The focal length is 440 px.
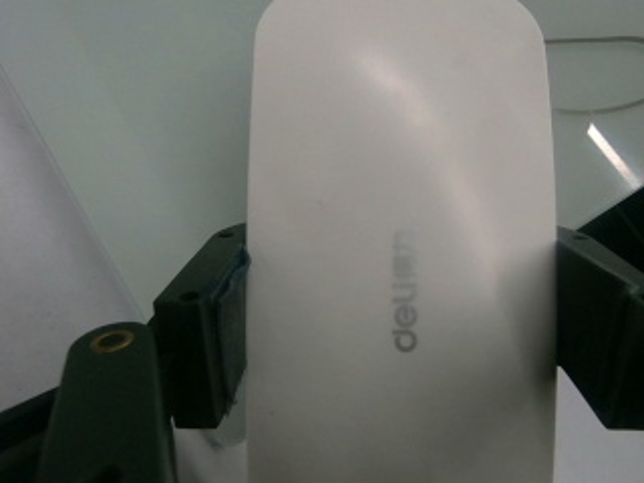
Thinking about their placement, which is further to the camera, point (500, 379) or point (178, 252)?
point (178, 252)

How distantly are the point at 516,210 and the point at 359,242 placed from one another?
0.105 feet

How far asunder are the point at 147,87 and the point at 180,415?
0.12m

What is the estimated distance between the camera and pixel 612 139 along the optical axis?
4.25 inches

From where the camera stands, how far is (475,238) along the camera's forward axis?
0.08m

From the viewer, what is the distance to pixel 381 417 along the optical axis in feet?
0.28

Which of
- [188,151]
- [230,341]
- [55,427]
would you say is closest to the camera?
[55,427]

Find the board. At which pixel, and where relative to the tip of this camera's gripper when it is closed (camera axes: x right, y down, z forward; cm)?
[137, 121], offset (-8.1, -4.7, 4.2)

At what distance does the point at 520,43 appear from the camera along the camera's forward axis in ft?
0.29

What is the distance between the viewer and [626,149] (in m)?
0.11

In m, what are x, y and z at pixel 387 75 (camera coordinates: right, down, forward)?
(0.013, -0.034, 0.088)

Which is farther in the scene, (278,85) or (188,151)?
(188,151)

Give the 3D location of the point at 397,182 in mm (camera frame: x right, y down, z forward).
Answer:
(15, -12, 85)

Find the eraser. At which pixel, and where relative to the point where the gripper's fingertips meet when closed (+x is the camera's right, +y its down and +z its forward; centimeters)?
(399, 250), offset (-0.4, -0.5, -2.7)

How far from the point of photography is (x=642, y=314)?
2.53 inches

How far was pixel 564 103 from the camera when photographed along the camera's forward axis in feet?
0.37

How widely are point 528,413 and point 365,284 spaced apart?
4.1 cm

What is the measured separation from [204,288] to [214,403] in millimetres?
19

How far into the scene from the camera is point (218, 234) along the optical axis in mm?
97
